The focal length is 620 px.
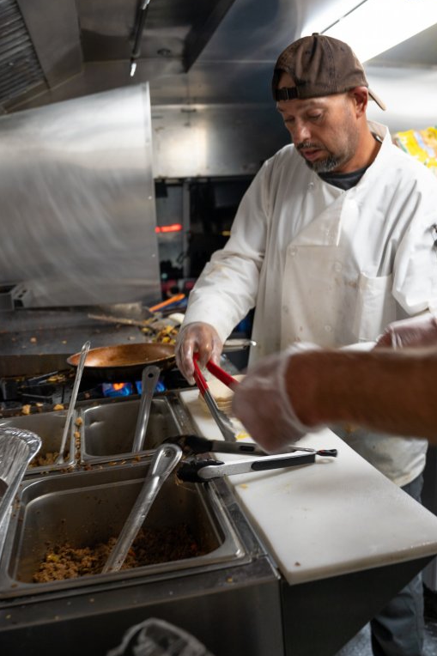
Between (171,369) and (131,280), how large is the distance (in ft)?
6.26

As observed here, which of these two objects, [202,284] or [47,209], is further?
[47,209]

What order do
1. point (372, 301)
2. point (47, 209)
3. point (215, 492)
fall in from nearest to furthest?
point (215, 492) < point (372, 301) < point (47, 209)

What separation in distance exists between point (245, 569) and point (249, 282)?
1243 millimetres

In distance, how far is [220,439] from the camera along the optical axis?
4.66 ft

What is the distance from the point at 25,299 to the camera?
11.4ft

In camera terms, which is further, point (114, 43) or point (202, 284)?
point (114, 43)

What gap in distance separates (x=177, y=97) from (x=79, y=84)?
2.09 ft

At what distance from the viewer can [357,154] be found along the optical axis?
6.12 feet

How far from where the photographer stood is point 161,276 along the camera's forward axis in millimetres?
4138

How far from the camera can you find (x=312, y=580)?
885 millimetres

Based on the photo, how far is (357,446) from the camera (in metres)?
1.80

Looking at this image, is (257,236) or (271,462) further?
(257,236)

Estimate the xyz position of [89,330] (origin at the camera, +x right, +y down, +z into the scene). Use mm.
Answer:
(-558, 9, 2759)

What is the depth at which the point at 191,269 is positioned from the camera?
4.21 meters

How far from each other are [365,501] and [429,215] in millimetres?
1005

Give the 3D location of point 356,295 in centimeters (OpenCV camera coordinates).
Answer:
(41, -9, 182)

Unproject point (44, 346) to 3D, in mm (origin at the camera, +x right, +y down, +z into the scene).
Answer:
(-662, 70, 2425)

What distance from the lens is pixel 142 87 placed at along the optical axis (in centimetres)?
376

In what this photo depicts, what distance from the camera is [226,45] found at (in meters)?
3.22

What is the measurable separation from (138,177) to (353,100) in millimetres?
2245

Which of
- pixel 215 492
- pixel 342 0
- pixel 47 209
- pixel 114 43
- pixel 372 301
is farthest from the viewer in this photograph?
pixel 47 209

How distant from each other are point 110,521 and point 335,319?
92 cm
